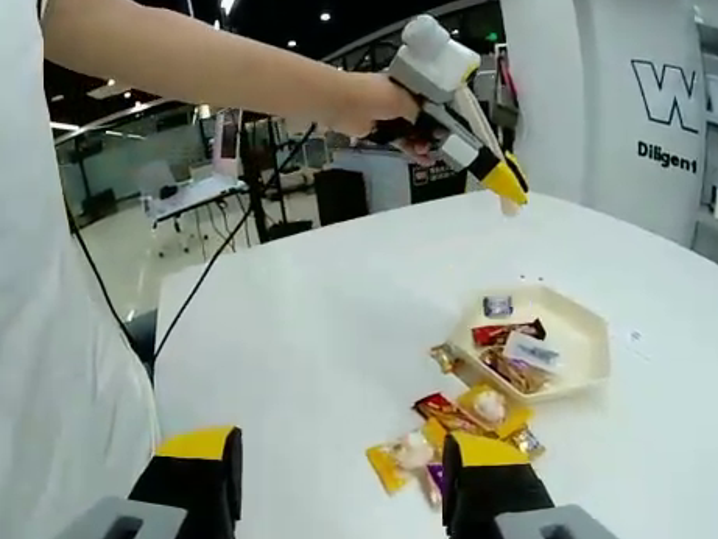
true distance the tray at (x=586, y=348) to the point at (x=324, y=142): 4696 millimeters
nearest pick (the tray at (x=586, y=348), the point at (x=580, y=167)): the tray at (x=586, y=348)
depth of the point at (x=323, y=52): 4711 millimeters
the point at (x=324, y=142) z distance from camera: 4542 millimeters
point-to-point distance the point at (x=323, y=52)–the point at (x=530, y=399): 5915 millimeters
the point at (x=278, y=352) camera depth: 410 millimeters
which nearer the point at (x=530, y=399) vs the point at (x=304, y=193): the point at (x=530, y=399)
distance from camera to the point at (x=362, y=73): 280 millimeters
